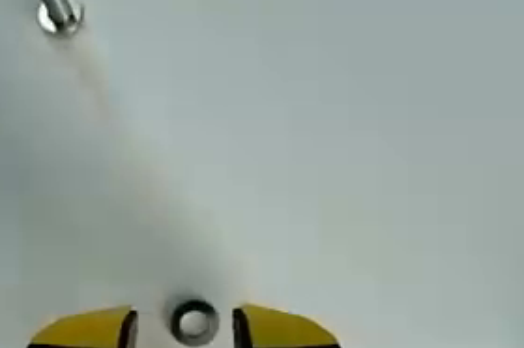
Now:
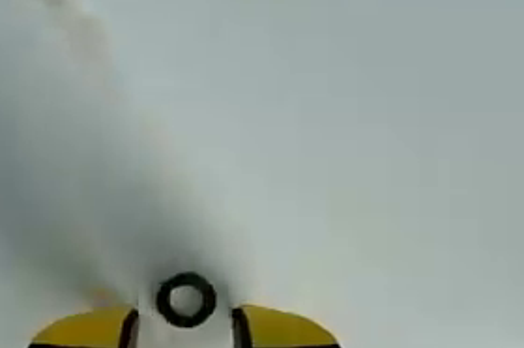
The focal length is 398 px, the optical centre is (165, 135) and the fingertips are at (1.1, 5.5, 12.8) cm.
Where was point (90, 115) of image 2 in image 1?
[95, 152]
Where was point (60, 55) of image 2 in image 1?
[69, 95]
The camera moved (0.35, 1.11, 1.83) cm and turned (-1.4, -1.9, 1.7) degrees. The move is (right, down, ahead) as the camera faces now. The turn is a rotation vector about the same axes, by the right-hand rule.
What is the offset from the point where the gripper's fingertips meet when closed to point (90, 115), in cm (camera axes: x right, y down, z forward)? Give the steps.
Same point in image 1: (95, 152)
Lens distortion: small
With the camera's turn undone = (95, 152) rotated by (1.4, 1.9, -1.7) degrees = (109, 144)
Shift in y = 144 - 115 = 29 px
Pixels from centre = 144 - 135 = 9 px
Depth = (focal length * move down - pixels from centre * move ahead) / shift = (398 * 1.11 - 9 * 1.83) / 29 = (441.78 - 16.47) / 29 = 425.31 / 29 = 14.7 cm
Right of the camera = (x - centre x) * depth / focal length = (90 - 165) * 14.7 / 398 = -2.8 cm
Down from the camera = (y - centre y) * depth / focal length = (115 - 135) * 14.7 / 398 = -0.7 cm
Offset = (right, down, depth) - fingertips = (-2.8, -0.7, 14.7) - (1.1, 5.5, 12.8) = (-3.9, -6.2, 1.9) cm
Between the fingers? no
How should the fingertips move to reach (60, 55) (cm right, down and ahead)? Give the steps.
Same point in image 1: (69, 95)
Lens distortion: too large to triangulate
Depth by eye: about 14.3 cm
Right of the camera: about -3.9 cm
Down from the camera: about -3.0 cm
Offset = (right, down, depth) - fingertips = (-3.9, -3.0, 14.3) - (1.1, 5.5, 12.8) = (-5.0, -8.5, 1.5) cm
Between the fingers? no
